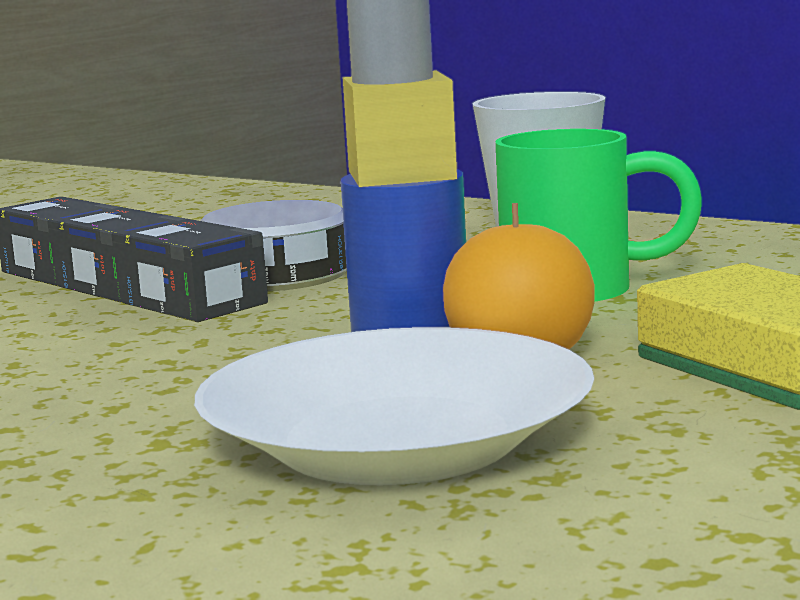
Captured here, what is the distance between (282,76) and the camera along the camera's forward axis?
457.9 centimetres

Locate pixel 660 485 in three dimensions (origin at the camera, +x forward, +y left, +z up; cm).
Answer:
(51.6, -8.8, -6.3)

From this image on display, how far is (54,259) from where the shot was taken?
849 millimetres

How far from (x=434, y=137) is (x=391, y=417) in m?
0.14

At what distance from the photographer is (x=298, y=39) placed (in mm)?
4608

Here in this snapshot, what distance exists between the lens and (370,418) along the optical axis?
589mm

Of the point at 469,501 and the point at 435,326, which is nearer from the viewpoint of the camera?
the point at 469,501

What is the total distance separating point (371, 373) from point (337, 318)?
0.436 ft

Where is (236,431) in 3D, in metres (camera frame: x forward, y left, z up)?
(0.523, 0.056, -0.045)

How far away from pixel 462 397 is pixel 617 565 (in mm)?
159

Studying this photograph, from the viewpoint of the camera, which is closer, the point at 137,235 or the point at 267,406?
the point at 267,406

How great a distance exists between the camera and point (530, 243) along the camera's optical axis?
2.079ft

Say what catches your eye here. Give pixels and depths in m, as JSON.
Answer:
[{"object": "plate", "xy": [394, 401], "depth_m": 0.607}, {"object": "cylinder", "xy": [400, 250], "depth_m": 0.667}]

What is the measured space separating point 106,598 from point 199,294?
1.038ft

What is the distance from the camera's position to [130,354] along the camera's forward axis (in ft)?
2.33

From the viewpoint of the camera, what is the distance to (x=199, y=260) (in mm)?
754

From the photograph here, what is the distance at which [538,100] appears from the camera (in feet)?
3.02

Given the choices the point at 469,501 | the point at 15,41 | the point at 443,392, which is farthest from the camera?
the point at 15,41
